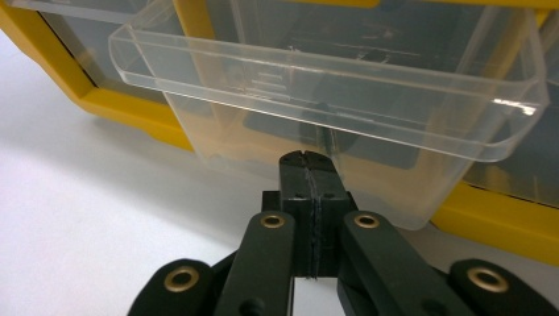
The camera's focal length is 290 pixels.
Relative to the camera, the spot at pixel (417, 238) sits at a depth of 14 centimetres.
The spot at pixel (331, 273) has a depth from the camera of 8 centimetres.
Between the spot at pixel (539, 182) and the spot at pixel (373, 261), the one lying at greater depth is the spot at pixel (539, 182).
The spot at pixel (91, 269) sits 15 centimetres from the camera.
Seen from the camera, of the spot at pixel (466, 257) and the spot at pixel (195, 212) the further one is the spot at pixel (195, 212).
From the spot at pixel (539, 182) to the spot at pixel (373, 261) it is 11 centimetres.
